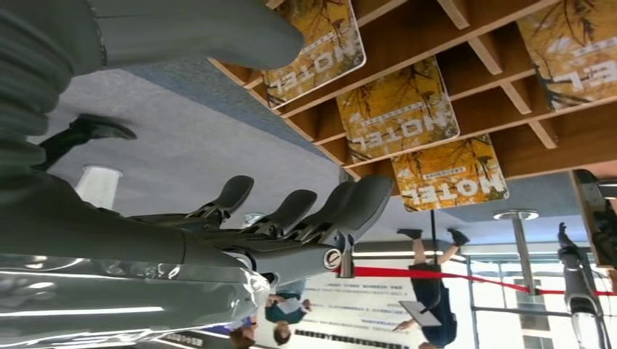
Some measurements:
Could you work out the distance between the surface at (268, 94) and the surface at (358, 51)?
Somewhere around 0.057 m.

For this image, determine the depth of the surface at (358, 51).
The surface at (358, 51) sits about 0.152 m away.

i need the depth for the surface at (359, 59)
About 0.151 m.

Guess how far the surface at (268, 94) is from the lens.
Depth: 0.184 m.

